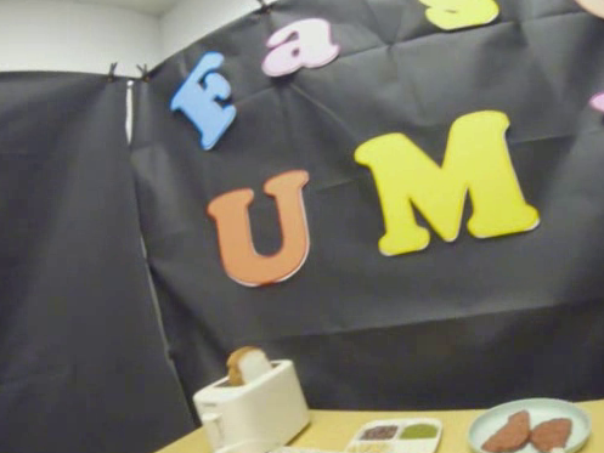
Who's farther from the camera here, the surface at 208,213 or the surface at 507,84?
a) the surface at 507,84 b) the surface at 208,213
b

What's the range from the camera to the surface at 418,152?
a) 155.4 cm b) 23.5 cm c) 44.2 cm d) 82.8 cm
d

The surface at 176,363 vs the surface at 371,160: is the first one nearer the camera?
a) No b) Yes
a

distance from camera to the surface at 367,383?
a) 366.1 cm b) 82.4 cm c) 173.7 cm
b

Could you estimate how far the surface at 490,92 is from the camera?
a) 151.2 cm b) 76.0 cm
b

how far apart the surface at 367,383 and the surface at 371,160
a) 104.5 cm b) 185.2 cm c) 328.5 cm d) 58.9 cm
d

